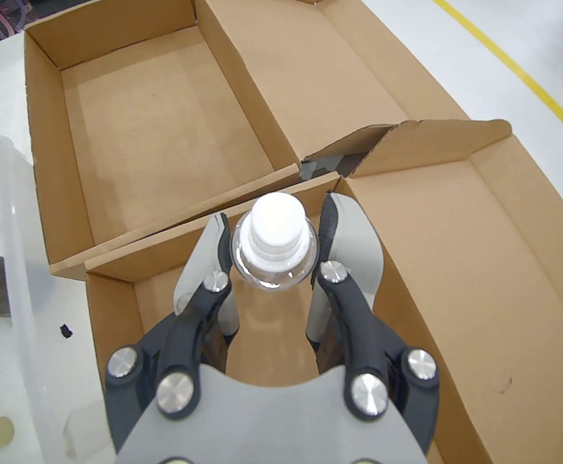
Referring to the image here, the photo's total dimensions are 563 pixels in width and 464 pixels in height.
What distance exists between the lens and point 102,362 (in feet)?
0.573

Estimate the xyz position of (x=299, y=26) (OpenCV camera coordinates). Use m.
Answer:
(0.024, -0.281, 0.328)

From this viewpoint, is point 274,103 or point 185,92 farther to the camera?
point 185,92

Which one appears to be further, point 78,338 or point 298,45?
point 298,45

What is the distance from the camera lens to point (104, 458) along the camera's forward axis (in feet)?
0.541

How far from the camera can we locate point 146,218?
26.8 centimetres

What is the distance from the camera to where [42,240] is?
0.631 ft

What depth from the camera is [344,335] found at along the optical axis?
74 millimetres

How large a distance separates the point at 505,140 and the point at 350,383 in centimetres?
37.0

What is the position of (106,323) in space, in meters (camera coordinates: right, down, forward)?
(-0.129, 0.068, 0.191)

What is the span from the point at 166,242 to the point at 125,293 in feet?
0.251

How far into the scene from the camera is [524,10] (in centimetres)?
135.3

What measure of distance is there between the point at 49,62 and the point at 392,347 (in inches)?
18.83

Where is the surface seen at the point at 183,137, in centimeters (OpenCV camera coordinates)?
(-11.6, -11.0, 29.5)

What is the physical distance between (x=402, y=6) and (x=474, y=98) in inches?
28.64

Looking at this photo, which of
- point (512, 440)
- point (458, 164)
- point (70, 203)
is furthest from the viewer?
point (458, 164)

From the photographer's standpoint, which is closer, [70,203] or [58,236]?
[58,236]

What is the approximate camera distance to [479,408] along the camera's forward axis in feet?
0.548

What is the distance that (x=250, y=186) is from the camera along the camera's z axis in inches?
8.17

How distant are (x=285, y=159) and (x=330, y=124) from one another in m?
0.060

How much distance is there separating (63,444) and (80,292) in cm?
12.8

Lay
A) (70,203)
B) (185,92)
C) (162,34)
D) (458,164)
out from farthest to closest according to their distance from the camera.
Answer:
(162,34)
(185,92)
(458,164)
(70,203)

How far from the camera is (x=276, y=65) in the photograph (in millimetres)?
261
